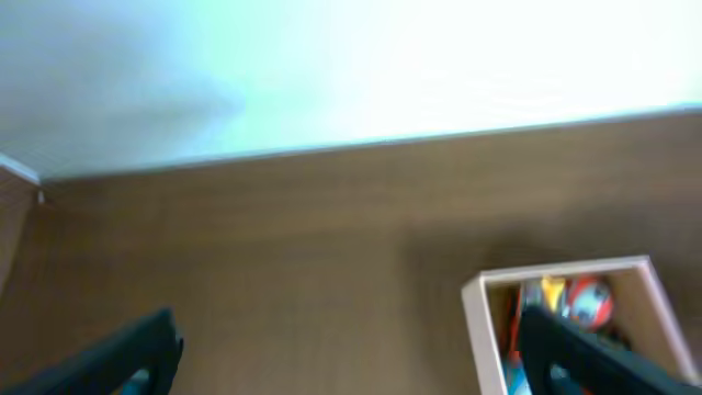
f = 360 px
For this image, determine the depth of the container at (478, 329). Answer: That's 41.9 cm.
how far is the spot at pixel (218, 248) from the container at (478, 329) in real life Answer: Just about 38.9 cm.
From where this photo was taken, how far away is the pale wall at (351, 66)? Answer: Around 44.8 cm.
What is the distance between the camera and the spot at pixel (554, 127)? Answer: It's roughly 59.3 cm from the lens.
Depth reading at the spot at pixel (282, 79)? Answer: Maybe 45.9 cm.
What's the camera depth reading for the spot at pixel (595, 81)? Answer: It's roughly 50.9 cm from the lens.
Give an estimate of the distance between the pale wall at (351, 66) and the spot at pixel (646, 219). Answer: Just about 48.1 cm.
